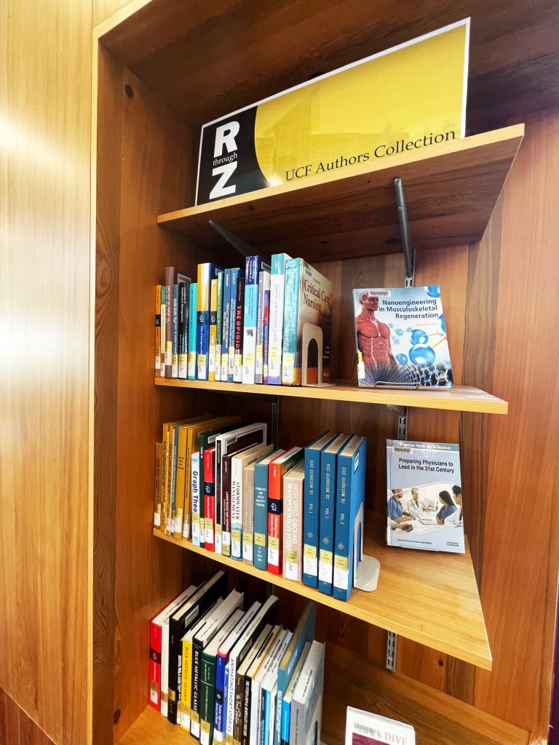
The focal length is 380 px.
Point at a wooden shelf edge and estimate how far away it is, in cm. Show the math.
Pixel: (351, 174)
Edge pixels: (157, 222), (521, 129)
Size in the image = sqrt((521 - 157)**2 + (222 - 129)**2) = 376 px
Real size ~ 73.5 cm
Depth = focal length * real size / size in the image = 380 * 73.5 / 376 = 74.3 cm
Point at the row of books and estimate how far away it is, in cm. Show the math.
Pixel: (264, 498)
Edge pixels: (156, 460), (353, 530)
Size in the image = sqrt((353 - 156)**2 + (530 - 460)**2) = 209 px
Real size ~ 49.8 cm
Depth = focal length * real size / size in the image = 380 * 49.8 / 209 = 90.5 cm
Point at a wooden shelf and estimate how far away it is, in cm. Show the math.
Pixel: (369, 202)
Edge pixels: (160, 222), (506, 175)
Size in the image = sqrt((506 - 160)**2 + (222 - 175)**2) = 349 px
Real size ~ 80.8 cm
Depth = focal length * real size / size in the image = 380 * 80.8 / 349 = 88.0 cm
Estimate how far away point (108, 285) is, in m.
0.934
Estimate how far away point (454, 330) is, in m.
1.039
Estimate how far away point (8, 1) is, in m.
1.048
